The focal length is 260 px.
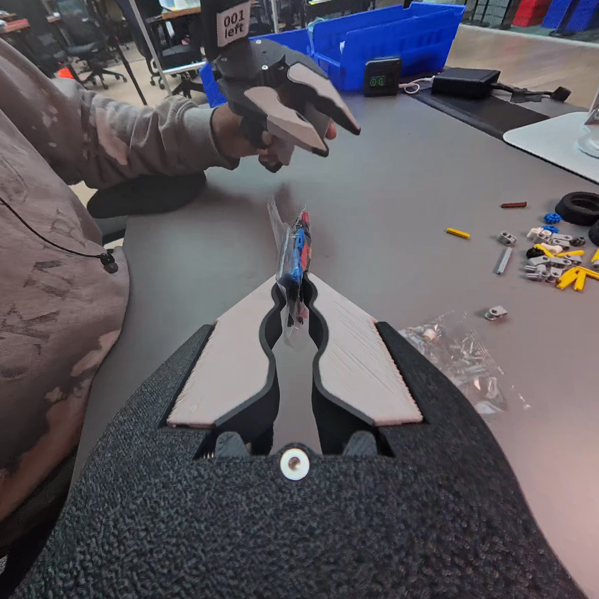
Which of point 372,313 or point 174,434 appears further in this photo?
point 372,313

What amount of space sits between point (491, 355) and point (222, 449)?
21.9cm

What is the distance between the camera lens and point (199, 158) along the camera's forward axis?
14.30 inches

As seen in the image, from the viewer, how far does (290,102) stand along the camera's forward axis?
28.0 cm

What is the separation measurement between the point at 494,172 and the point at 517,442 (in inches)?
13.46

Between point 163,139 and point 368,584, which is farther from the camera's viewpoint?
point 163,139

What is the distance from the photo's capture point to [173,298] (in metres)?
0.275

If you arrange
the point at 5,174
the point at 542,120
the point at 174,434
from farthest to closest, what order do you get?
1. the point at 542,120
2. the point at 5,174
3. the point at 174,434

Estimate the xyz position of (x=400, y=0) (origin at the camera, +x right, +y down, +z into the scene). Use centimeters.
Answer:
(180.6, -536.9, 463.7)

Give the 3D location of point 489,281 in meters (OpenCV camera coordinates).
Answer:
(0.178, -0.017, 0.243)

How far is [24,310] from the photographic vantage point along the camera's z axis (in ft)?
0.618

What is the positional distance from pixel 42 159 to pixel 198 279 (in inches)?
8.02

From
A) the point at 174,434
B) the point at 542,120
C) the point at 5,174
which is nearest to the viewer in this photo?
the point at 174,434

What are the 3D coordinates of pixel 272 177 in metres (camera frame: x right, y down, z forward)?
(-0.044, -0.193, 0.409)

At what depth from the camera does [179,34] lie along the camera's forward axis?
2743mm

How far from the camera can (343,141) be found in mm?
460

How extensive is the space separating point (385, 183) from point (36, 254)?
15.40 inches

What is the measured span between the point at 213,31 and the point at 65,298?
0.934 ft

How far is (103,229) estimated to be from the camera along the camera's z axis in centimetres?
39.0

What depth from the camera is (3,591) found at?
0.166 meters

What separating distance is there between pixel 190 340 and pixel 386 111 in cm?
62.0

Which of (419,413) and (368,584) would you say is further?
(419,413)

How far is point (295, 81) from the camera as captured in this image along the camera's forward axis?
0.252m
